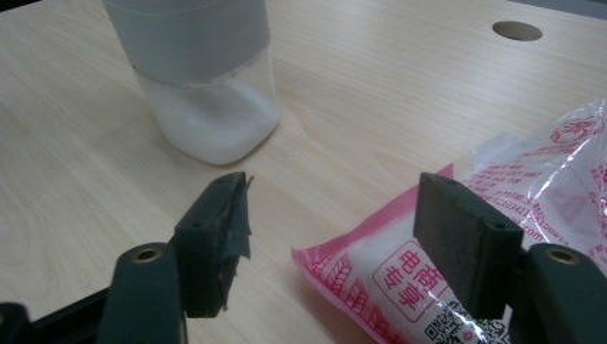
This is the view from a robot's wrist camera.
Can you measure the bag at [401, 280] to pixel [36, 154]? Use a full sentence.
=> The segment joining the bag at [401, 280] and pixel [36, 154] has a length of 0.267 m.
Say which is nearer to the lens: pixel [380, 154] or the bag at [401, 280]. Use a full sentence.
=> Weighing pixel [380, 154] against the bag at [401, 280] for camera distance, the nearer is the bag at [401, 280].
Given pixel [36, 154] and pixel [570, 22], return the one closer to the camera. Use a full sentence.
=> The nearer to the camera, of pixel [36, 154] and pixel [570, 22], is pixel [36, 154].
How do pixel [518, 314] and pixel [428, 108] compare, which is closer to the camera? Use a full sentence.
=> When pixel [518, 314] and pixel [428, 108] are compared by distance to the camera, the closer is pixel [518, 314].
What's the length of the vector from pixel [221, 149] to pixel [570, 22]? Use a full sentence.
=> The actual distance between pixel [221, 149] and pixel [570, 22] is close to 0.412 m.
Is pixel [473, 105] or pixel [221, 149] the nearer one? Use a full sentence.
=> Of pixel [473, 105] and pixel [221, 149], the shallower in depth is pixel [221, 149].
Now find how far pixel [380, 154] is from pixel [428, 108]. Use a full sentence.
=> Pixel [380, 154] lies at a distance from pixel [428, 108] of about 0.070 m.
